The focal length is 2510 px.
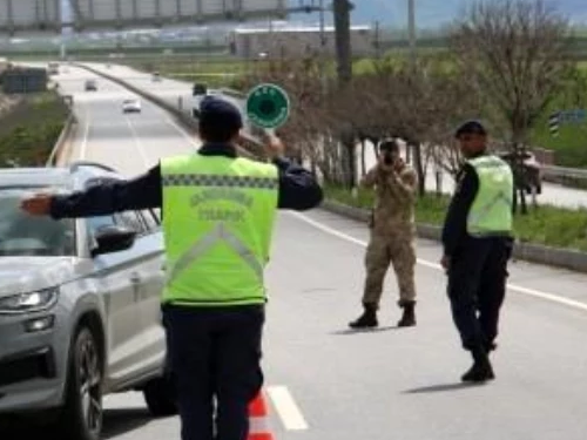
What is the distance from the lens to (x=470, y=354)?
20671 millimetres

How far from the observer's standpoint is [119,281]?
608 inches

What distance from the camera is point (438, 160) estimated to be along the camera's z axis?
66.7m

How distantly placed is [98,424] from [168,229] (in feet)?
10.7

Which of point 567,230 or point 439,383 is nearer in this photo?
point 439,383

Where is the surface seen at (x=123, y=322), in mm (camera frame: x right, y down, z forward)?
(-1047, 631, 15466)

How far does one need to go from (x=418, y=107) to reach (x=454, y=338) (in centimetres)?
4330

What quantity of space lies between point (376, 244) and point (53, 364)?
36.4 ft

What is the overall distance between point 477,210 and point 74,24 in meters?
52.2

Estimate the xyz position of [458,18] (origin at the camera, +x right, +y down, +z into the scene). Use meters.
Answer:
(4.84, -5.94, 74.07)

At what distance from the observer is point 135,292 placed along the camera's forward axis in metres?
15.9

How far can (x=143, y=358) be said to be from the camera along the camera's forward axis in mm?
15912

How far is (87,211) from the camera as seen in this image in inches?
480

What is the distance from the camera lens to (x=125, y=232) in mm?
14868

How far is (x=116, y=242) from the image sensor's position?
14.8m

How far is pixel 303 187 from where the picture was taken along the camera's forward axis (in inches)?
471

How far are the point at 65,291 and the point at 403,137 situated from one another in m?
53.6

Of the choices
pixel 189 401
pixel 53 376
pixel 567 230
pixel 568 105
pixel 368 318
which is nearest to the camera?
pixel 189 401

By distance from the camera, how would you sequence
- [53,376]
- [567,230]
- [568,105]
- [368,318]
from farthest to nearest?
[568,105], [567,230], [368,318], [53,376]

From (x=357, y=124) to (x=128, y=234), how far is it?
59.6m

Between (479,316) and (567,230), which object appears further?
(567,230)

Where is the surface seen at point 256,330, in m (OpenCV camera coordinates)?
(-0.17, 0.51, 11.62)
